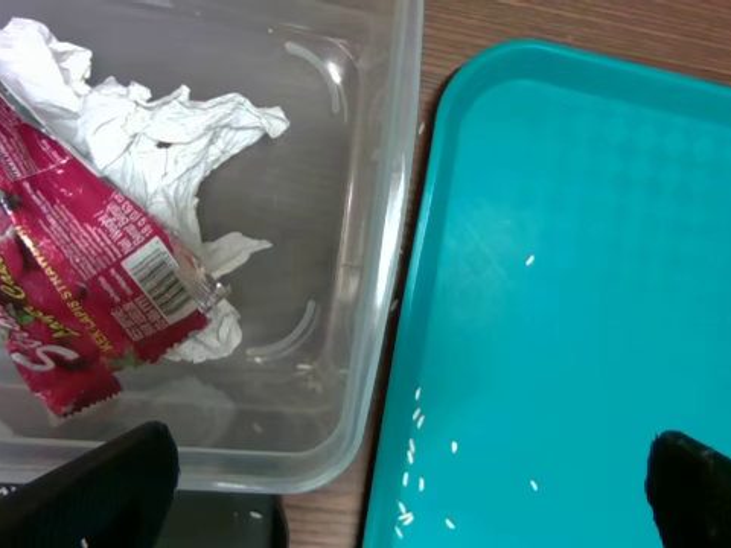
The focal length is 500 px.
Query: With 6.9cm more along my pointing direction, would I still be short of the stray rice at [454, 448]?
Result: yep
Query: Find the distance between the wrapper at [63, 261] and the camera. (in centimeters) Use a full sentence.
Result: The distance between the lens and the wrapper at [63, 261] is 18.1cm.
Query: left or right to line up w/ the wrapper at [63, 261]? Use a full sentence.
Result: For alignment with the wrapper at [63, 261], the direction of travel is left.
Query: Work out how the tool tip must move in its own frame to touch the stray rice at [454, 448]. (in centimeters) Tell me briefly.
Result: Move 2.1cm right, 11.8cm down and 11.7cm forward.
